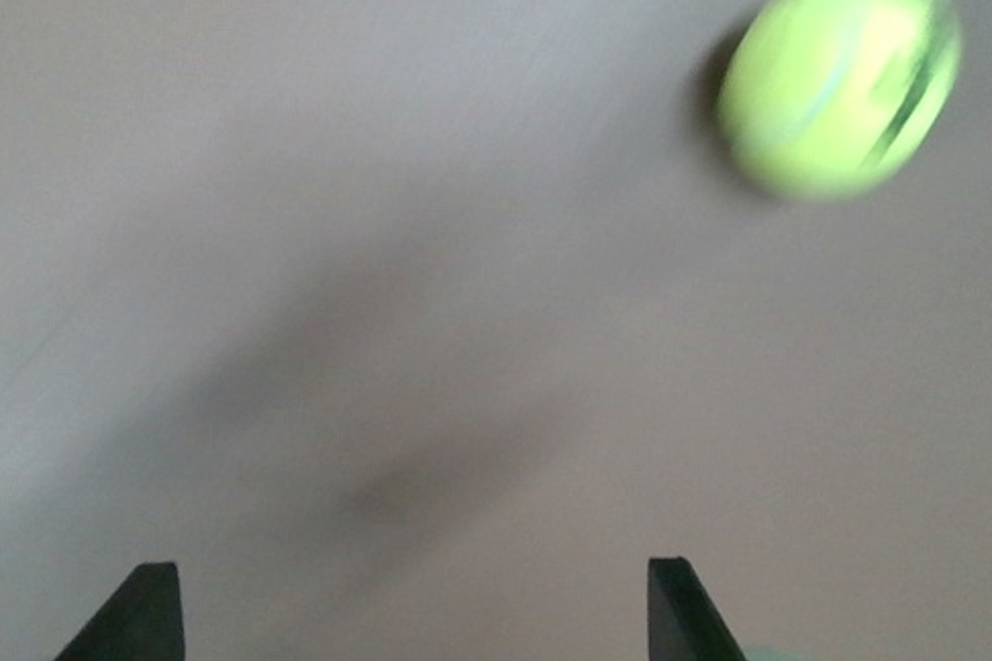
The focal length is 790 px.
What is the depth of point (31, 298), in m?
0.299
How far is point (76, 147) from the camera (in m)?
0.290
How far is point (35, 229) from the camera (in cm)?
29.5
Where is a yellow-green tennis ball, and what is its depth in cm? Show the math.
Location: (841, 72)
Edges: (752, 25), (929, 131)
Span in pixels = √((929 - 752)² + (131 - 25)²) = 206 px
Actual span ≈ 6.5 cm
Distance = focal length × actual span / span in pixels = 790 × 6.5 / 206 = 24.9 cm
